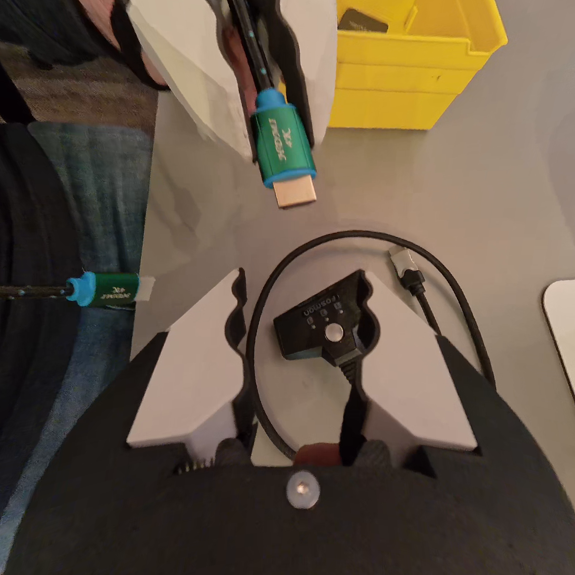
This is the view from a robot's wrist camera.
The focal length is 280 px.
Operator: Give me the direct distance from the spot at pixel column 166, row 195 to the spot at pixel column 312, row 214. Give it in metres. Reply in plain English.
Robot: 0.151 m or so.
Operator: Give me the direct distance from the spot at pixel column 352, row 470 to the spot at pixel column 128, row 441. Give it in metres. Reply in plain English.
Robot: 0.048 m or so.
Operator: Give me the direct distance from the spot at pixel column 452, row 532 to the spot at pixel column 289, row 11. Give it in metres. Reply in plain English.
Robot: 0.150 m or so.
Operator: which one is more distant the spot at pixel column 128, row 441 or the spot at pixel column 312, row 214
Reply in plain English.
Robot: Probably the spot at pixel column 312, row 214.
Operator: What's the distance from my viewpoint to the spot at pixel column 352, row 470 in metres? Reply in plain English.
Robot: 0.050 m, roughly.
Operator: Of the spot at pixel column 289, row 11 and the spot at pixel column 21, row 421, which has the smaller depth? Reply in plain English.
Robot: The spot at pixel column 289, row 11, it seems.
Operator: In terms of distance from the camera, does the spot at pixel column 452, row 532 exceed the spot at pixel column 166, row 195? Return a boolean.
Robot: False
